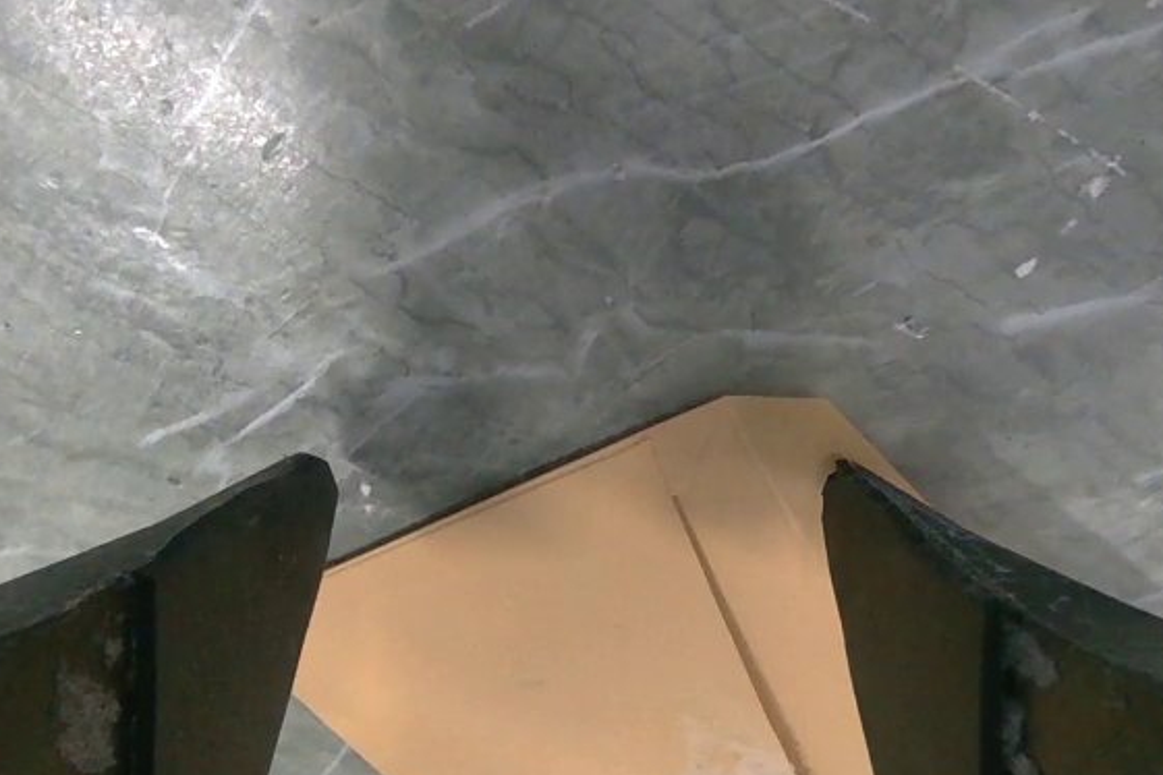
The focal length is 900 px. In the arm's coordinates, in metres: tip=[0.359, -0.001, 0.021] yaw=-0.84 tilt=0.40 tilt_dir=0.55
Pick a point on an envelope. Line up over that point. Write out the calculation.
Envelope: at (573, 668)
Going straight down, the gripper lands at: (572, 434)
Error right in the picture ≈ 0.000 m
Error up in the picture ≈ -0.060 m
Picture right, in the arm's axes = (cos(yaw), sin(yaw)) = (cos(-0.84), sin(-0.84)) = (0.667, -0.745)
Picture up, in the arm's axes = (-sin(yaw), cos(yaw)) = (0.745, 0.667)
Move = error right × picture right + error up × picture up = 0.000 × (0.667, -0.745) + (-0.060) × (0.745, 0.667) = (-0.045, -0.040) m
Goal = tip + move = (0.359, -0.001) + (-0.045, -0.040) = (0.314, -0.041) m
Length of the move = √((-0.045)² + (-0.040)²) = 0.060 m
Lined up before moving (within 0.02 m)? 0.060 ≥ 0.02, so no
